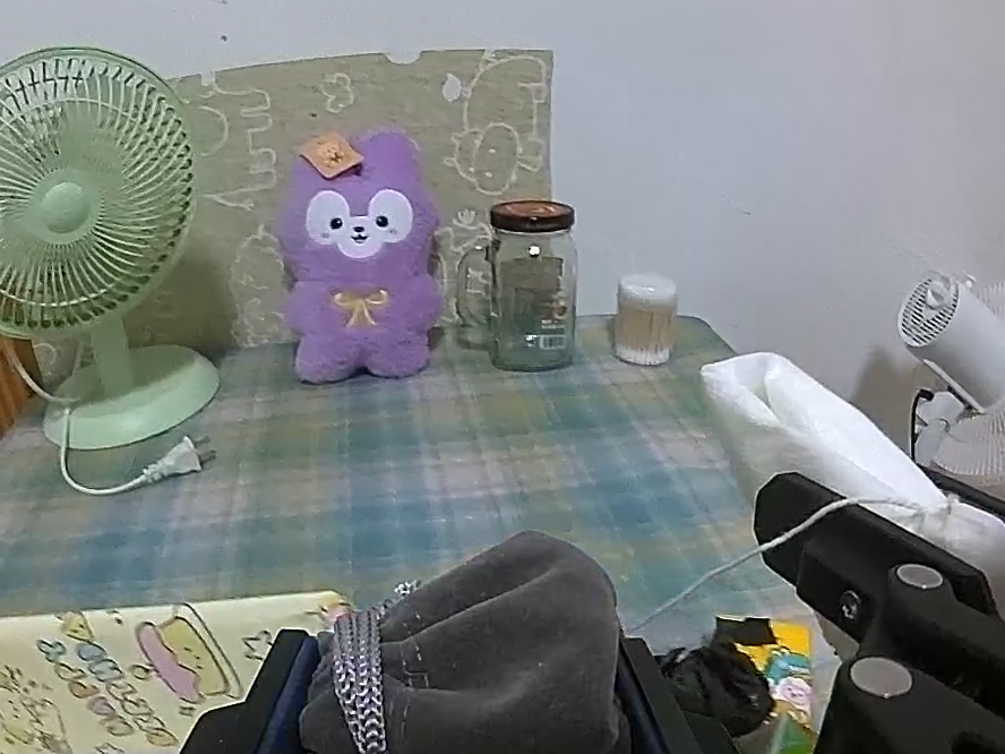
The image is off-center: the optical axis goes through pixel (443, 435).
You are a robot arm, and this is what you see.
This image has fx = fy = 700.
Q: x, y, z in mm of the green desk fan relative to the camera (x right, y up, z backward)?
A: (-269, 193, -382)
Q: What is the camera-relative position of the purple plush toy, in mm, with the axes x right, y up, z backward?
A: (-83, 195, -559)
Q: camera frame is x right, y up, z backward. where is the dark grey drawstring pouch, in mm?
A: (1, -33, -97)
